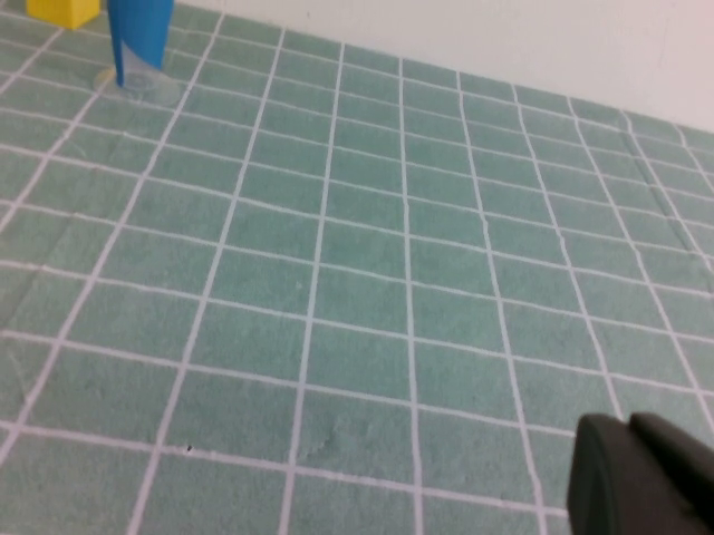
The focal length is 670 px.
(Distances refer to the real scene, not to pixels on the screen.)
pixel column 230, row 269 to pixel column 17, row 253 straight line:
9.2 cm.
pixel column 85, row 489–pixel column 58, row 266 distance:
11.2 cm.
extra depth of pixel column 389, row 186 over pixel column 230, row 269:
8.9 cm.
pixel column 655, row 453 to pixel column 389, row 186 dist:
32.7 cm.
depth offset pixel column 17, row 253 relative to pixel column 655, row 453:
20.2 cm.
pixel column 58, row 266 camera range:
29.9 cm.
estimated depth of pixel column 85, row 489:
22.7 cm.
